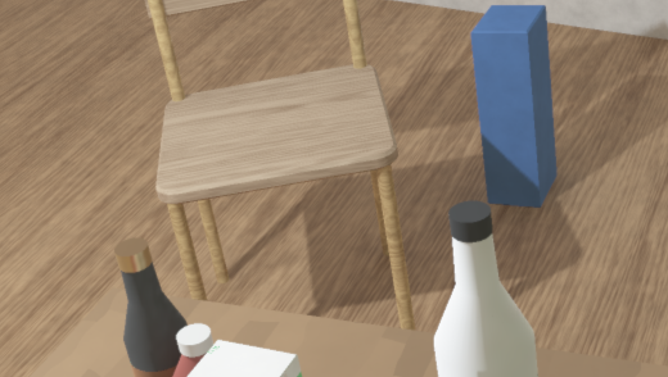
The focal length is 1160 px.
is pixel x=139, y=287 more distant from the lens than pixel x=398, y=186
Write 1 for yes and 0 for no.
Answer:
0
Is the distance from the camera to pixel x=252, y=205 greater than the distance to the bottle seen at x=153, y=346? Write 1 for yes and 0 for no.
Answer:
1
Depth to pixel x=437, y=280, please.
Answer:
approx. 8 feet
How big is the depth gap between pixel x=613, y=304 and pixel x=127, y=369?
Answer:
approx. 4 feet
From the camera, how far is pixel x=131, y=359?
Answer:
approx. 3 feet
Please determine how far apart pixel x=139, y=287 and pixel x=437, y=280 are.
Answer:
approx. 5 feet
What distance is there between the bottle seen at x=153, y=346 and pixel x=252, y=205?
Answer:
approx. 6 feet
